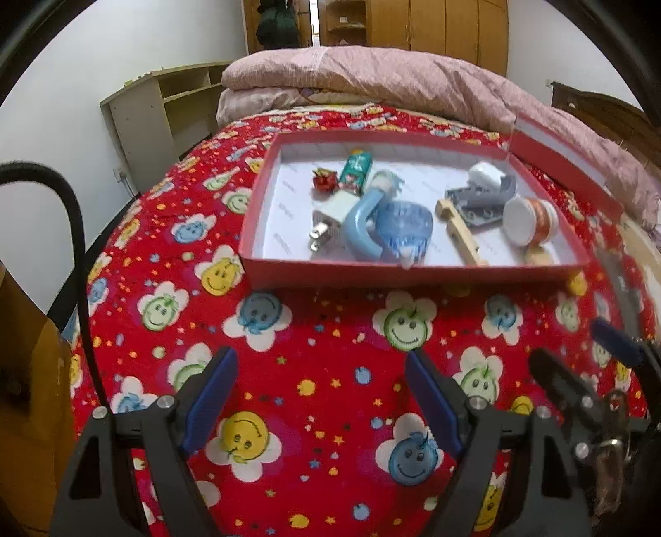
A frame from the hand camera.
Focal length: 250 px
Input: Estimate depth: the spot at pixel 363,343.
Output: Close to 5.3 inches.
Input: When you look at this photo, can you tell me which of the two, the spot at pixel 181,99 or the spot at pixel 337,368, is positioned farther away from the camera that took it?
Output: It's the spot at pixel 181,99.
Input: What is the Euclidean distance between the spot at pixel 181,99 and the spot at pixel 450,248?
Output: That's roughly 65.3 inches.
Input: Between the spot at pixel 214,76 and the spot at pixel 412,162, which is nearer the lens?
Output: Going with the spot at pixel 412,162.
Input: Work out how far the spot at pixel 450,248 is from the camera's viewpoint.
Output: 6.6 inches or so.
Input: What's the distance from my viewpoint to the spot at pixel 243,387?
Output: About 4.9 inches.
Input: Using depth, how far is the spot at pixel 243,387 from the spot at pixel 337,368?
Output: About 2.0 inches apart.
